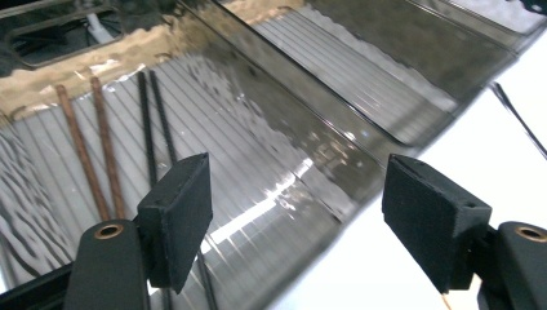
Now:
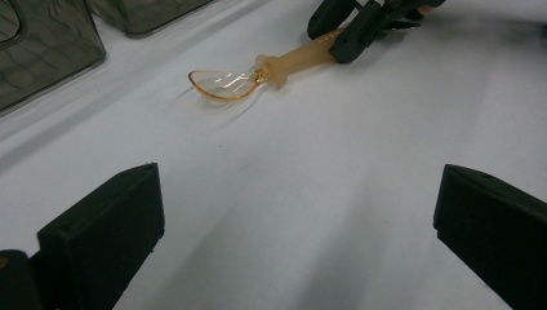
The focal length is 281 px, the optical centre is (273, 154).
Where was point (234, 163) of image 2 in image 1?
out of view
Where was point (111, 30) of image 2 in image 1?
[336, 188]
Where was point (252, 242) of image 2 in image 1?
out of view
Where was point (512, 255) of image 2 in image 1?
on the gripper
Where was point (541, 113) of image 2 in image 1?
out of view
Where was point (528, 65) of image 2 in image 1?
out of view
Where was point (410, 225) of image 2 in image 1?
out of view
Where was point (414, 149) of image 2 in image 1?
out of view
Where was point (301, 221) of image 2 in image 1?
out of view
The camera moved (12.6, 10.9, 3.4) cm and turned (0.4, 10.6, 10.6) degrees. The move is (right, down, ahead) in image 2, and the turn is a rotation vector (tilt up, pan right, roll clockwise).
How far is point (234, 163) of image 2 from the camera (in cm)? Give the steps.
In image 1: out of view, so can't triangulate
Estimated depth ≈ 14.3 cm
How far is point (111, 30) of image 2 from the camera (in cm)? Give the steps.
In image 1: (336, 188)
Lens distortion: small
With the camera's turn undone = (336, 188) rotated by (-0.4, -10.6, -10.6) degrees = (288, 182)
Disparity in x = 288 − 111 = 177 px
Pixels from centre = 288 − 273 = 15 px
Depth = (focal length × move right − pixels from centre × move ahead) ÷ disparity = (281 × 12.6 − 15 × 3.4) ÷ 177 = (3540.6 − 51) ÷ 177 = 3489.6 ÷ 177 = 19.7 cm
